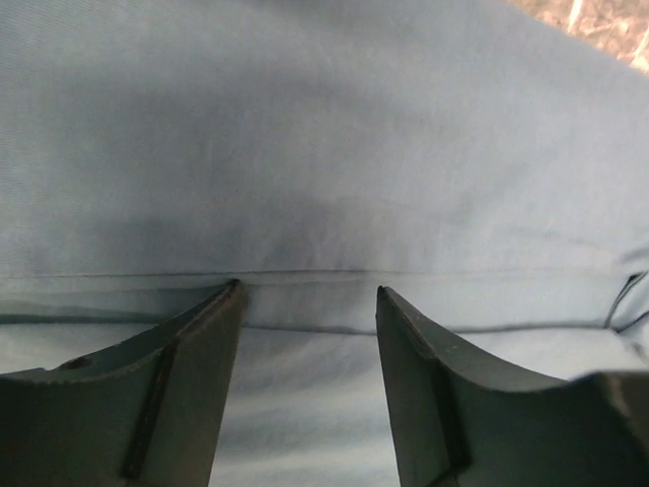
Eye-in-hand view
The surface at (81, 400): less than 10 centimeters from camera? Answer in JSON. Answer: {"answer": true}
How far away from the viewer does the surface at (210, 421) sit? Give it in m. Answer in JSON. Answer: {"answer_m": 0.112}
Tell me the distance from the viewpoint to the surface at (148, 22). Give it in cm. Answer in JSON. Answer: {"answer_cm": 11.5}
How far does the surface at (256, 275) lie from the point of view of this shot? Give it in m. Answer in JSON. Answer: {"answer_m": 0.154}
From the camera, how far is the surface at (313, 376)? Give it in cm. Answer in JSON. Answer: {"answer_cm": 18.2}
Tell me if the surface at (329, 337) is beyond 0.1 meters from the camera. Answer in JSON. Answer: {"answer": true}
